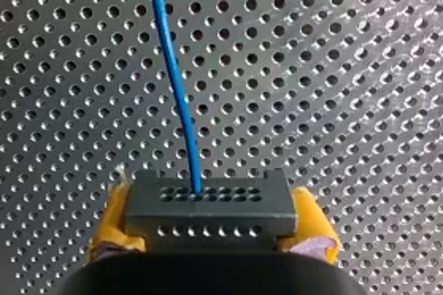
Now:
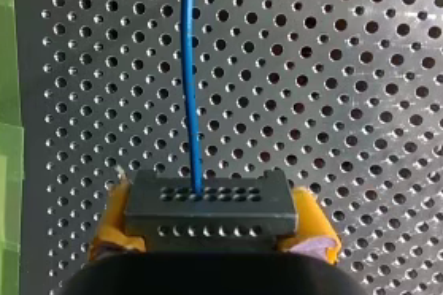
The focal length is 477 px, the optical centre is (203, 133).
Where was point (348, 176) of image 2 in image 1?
[253, 69]
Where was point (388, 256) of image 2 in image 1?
[302, 137]
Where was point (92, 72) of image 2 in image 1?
out of view
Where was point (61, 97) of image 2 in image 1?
out of view
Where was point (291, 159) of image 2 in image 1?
[198, 61]
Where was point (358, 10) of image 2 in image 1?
out of view
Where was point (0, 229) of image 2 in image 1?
out of view
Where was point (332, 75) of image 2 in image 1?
out of view
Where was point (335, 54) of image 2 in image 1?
out of view
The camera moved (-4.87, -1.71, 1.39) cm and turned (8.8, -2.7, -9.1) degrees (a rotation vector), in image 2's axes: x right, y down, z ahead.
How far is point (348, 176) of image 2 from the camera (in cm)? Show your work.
Same point in image 1: (253, 69)
Lens distortion: small
Corrected for the turn = (253, 69) rotated by (-8.8, 2.7, 9.1) degrees = (279, 153)
Shift in x = 279 - 348 = -69 px
Pixels from centre = 279 - 203 = 76 px
Depth = (focal length × move right - pixels from centre × move ahead) / shift = (477 × (-4.87) - 76 × 1.39) / (-69) = (-2322.99 - 105.64) / (-69) = -2428.63 / (-69) = 35.2 cm
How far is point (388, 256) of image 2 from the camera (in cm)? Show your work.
Same point in image 1: (302, 137)
Lens distortion: small
Corrected for the turn = (302, 137) rotated by (-8.8, 2.7, 9.1) degrees = (320, 229)
Shift in x = 320 - 388 = -68 px
Pixels from centre = 320 - 203 = 117 px
Depth = (focal length × move right - pixels from centre × move ahead) / shift = (477 × (-4.87) - 117 × 1.39) / (-68) = (-2322.99 - 162.63) / (-68) = -2485.62 / (-68) = 36.6 cm
